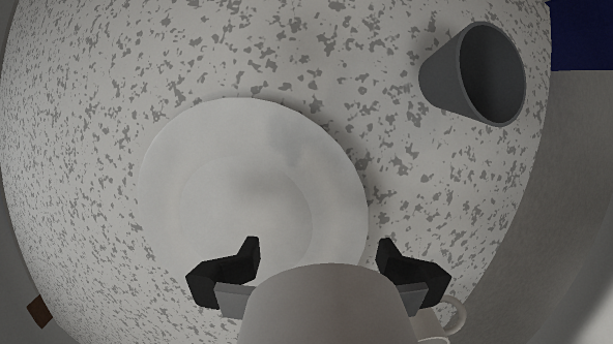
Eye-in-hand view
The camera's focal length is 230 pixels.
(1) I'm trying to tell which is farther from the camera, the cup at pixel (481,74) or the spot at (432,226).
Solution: The farther one is the spot at (432,226).
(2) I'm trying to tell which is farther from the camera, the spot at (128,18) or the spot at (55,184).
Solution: The farther one is the spot at (55,184).
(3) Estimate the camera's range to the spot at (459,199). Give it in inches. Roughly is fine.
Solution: It's 9 inches away.
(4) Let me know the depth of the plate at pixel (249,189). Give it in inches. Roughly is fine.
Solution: I'd estimate 8 inches.
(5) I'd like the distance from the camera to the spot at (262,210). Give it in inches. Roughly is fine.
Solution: I'd estimate 9 inches.
